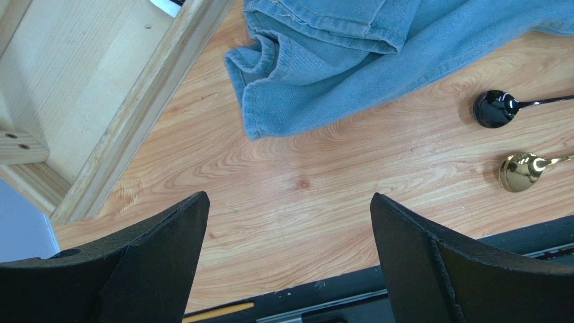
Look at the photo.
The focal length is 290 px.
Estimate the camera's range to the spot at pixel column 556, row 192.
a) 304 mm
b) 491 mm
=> a
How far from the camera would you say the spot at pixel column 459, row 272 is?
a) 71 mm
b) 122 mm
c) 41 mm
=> a
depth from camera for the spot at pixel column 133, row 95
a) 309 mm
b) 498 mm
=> a
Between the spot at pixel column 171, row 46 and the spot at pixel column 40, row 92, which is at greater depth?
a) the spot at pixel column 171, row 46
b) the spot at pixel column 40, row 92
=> b
